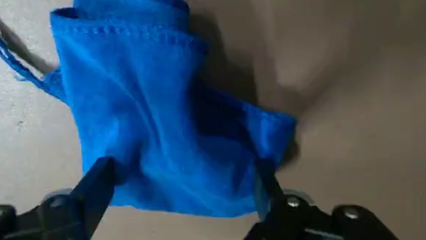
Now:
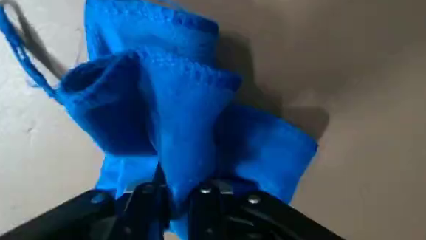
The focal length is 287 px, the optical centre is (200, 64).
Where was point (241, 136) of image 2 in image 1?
[212, 118]
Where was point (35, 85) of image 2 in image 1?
[23, 79]
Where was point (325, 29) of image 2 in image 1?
[285, 17]
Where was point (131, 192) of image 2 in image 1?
on the gripper
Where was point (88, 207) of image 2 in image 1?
on the gripper
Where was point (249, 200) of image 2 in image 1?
on the gripper
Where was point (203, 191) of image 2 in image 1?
on the gripper
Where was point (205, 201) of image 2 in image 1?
on the gripper
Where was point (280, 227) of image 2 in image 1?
on the gripper
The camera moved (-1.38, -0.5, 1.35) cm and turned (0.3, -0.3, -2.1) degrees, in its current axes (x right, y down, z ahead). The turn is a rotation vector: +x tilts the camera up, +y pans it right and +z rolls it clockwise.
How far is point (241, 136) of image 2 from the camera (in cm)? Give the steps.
Match in image 1: (212, 118)
Lens distortion: small
Corrected for the turn = (212, 118) rotated by (-0.3, 0.3, 2.1) degrees = (212, 120)
Parallax in x = 212 − 241 = -29 px
Pixels from centre = 212 − 200 = 12 px
Depth = (focal length × move right − pixels from centre × move ahead) / parallax = (287 × (-1.38) − 12 × 1.35) / (-29) = (-396.06 − 16.2) / (-29) = -412.26 / (-29) = 14.2 cm
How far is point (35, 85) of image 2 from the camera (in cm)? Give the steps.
Match in image 1: (23, 79)
Lens distortion: small
Corrected for the turn = (23, 79) rotated by (-0.3, 0.3, 2.1) degrees = (25, 74)
Parallax in y = 74 − 85 = -11 px
Pixels from centre = 74 − 64 = 10 px
Depth = (focal length × move down − pixels from centre × move ahead) / parallax = (287 × (-0.5) − 10 × 1.35) / (-11) = (-143.5 − 13.5) / (-11) = -157 / (-11) = 14.3 cm
